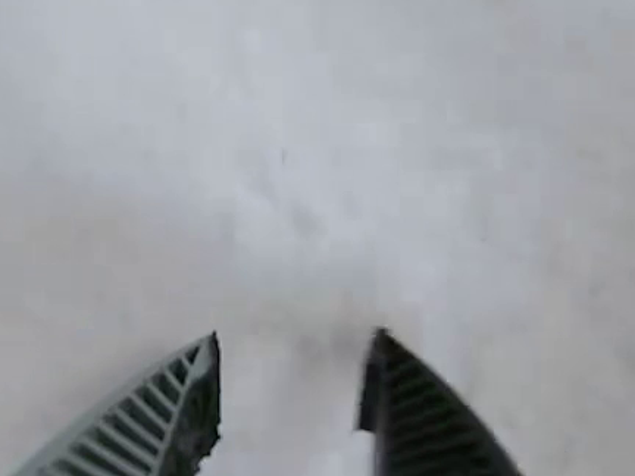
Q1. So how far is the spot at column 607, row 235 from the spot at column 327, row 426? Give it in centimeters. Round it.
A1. 6 cm

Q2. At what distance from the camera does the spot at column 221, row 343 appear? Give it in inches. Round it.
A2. 5 in

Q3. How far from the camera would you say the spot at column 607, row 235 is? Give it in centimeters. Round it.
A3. 13 cm

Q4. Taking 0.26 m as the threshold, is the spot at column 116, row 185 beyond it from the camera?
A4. No

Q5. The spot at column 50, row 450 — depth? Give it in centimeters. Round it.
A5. 9 cm

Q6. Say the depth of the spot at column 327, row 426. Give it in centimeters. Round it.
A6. 13 cm

